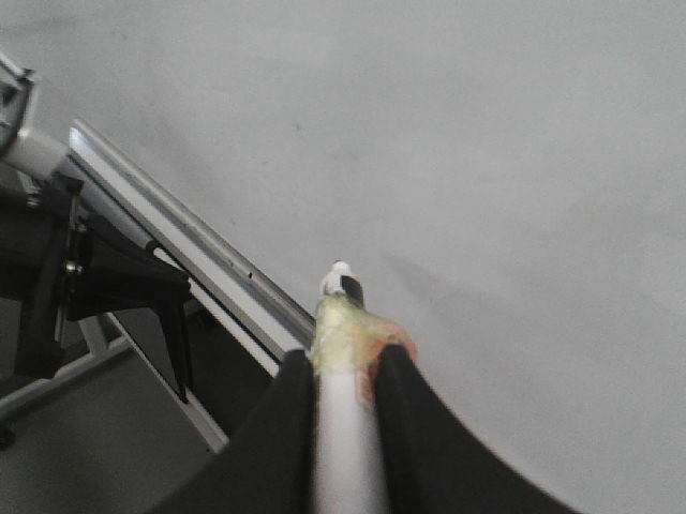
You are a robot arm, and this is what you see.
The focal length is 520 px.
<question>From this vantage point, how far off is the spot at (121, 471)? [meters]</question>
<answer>1.105 meters</answer>
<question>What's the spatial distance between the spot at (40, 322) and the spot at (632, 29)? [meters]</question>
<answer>0.276 meters</answer>
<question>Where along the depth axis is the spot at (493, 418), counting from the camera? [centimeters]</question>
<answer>24.1 centimeters</answer>
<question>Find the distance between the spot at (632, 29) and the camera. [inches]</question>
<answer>5.3 inches</answer>
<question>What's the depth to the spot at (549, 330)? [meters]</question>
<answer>0.196 meters</answer>
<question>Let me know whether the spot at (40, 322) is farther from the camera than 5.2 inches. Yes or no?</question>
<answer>yes</answer>
